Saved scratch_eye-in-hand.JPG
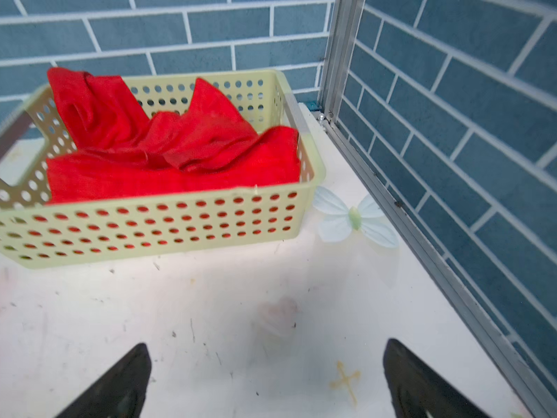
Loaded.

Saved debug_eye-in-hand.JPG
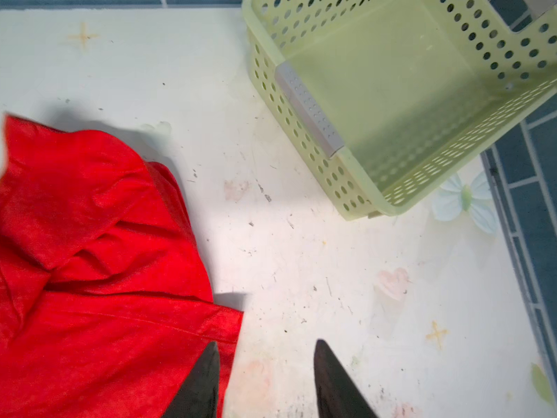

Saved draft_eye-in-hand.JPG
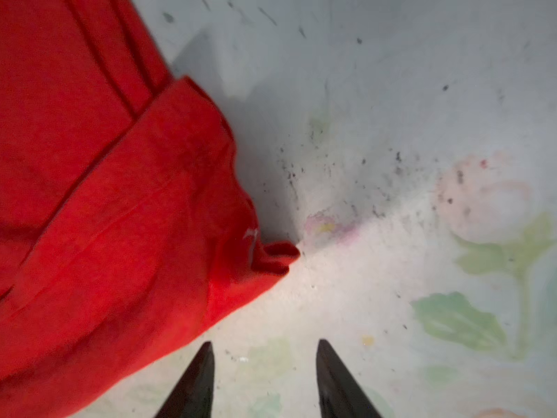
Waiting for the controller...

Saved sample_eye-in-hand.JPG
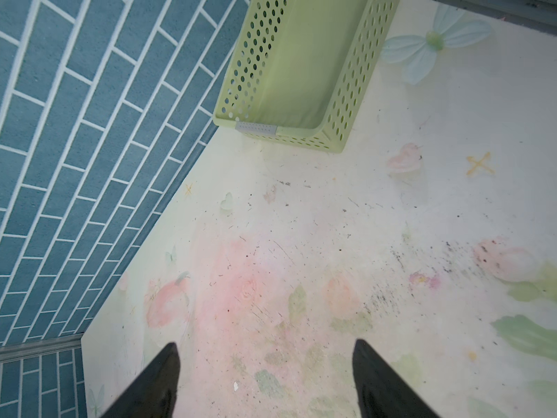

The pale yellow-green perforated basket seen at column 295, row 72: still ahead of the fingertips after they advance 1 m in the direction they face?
no
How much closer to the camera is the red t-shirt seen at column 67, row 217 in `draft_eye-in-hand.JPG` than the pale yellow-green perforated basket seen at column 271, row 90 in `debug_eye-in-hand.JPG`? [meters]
0.118 m
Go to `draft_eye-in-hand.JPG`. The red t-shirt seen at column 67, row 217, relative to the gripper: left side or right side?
left
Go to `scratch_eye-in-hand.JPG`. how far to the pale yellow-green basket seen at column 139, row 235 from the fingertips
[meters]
0.162 m
